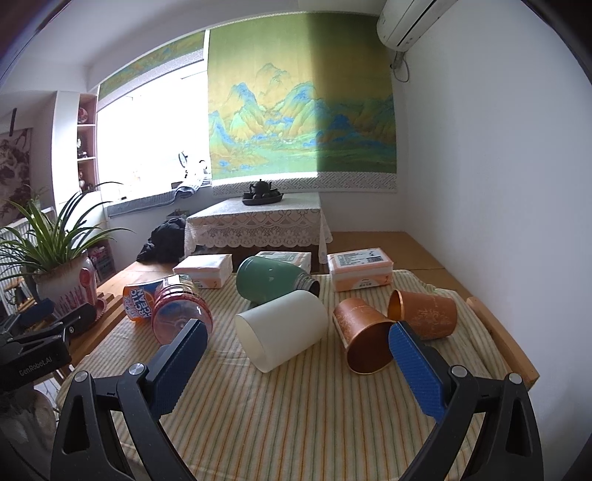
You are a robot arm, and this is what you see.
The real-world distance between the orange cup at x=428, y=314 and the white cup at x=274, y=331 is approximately 18.2 centimetres.
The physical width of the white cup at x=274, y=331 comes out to 6.9 centimetres.
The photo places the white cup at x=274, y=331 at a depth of 22.7 centimetres.
